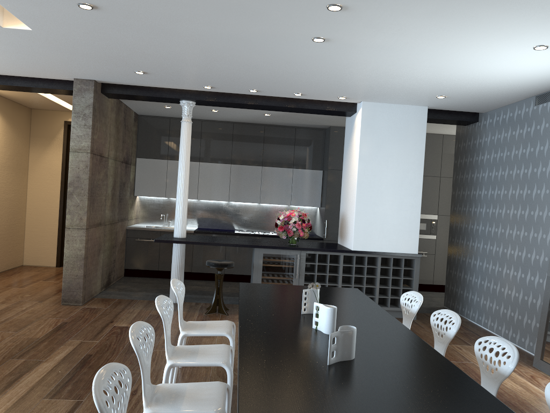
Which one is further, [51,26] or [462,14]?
[51,26]

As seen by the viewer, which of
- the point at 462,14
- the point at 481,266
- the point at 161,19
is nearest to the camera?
the point at 462,14

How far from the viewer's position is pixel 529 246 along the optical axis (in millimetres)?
5579

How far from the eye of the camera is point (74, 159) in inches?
248

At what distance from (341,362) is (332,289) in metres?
2.15

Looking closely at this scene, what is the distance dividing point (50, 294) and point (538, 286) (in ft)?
21.0

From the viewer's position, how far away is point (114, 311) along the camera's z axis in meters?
6.17

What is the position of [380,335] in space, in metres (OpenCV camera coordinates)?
(0.70, 0.85, 3.14)

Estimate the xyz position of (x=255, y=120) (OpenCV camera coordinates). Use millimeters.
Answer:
(-350, -1582, 8742)

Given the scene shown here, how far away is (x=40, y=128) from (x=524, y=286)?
8.53 meters

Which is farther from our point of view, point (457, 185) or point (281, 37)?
point (457, 185)

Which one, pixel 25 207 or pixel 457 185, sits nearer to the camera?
pixel 457 185

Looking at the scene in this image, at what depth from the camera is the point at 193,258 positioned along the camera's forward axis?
8.69 meters

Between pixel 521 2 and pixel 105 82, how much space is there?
509 centimetres

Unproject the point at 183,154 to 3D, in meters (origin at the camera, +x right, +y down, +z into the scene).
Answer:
(-1.30, -0.75, 6.81)

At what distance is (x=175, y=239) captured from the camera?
663cm

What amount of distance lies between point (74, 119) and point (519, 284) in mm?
5994

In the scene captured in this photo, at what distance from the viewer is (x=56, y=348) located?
15.2ft

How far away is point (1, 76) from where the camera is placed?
6.49 metres

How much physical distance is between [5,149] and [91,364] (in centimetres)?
546

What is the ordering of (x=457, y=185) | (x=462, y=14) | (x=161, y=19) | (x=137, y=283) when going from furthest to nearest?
(x=137, y=283) > (x=457, y=185) > (x=161, y=19) > (x=462, y=14)

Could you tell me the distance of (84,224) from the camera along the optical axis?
6.32m

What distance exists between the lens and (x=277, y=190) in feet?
30.1
